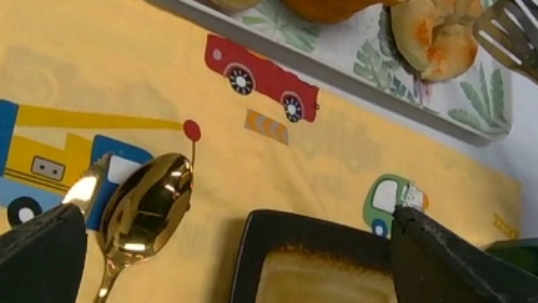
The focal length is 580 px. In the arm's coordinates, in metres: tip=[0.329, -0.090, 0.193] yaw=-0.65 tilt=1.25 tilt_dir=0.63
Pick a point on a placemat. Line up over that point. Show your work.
Placemat: at (22, 36)
Where the gripper would land: (4, 257)
Error right in the image ≈ -0.005 m (measured in the arm's xy plane; from this camera angle, the point appears right of the landing spot)
Error up in the image ≈ 0.113 m
Image right, in the arm's axes = (cos(yaw), sin(yaw)) = (cos(-0.65), sin(-0.65)) = (0.796, -0.605)
Image up, in the arm's axes = (-sin(yaw), cos(yaw)) = (0.605, 0.796)
Move = error right × image right + error up × image up = -0.005 × (0.796, -0.605) + 0.113 × (0.605, 0.796) = (0.064, 0.093) m
Target = tip + move = (0.329, -0.090) + (0.064, 0.093) = (0.393, 0.003) m
Distance to move = √(0.064² + 0.093²) = 0.113 m
Already lined up (within 0.02 m)? 0.113 ≥ 0.02, so no
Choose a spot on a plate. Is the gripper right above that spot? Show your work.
Plate: at (328, 266)
Where the gripper would land: (4, 257)
Error right in the image ≈ 0.208 m
Error up in the image ≈ 0.005 m
Image right, in the arm's axes = (cos(yaw), sin(yaw)) = (cos(-0.65), sin(-0.65)) = (0.796, -0.605)
Image up, in the arm's axes = (-sin(yaw), cos(yaw)) = (0.605, 0.796)
Move = error right × image right + error up × image up = 0.208 × (0.796, -0.605) + 0.005 × (0.605, 0.796) = (0.169, -0.122) m
Target = tip + move = (0.329, -0.090) + (0.169, -0.122) = (0.498, -0.212) m
Distance to move = √(0.169² + (-0.122)²) = 0.208 m
Lined up (within 0.02 m)? 0.208 ≥ 0.02, so no
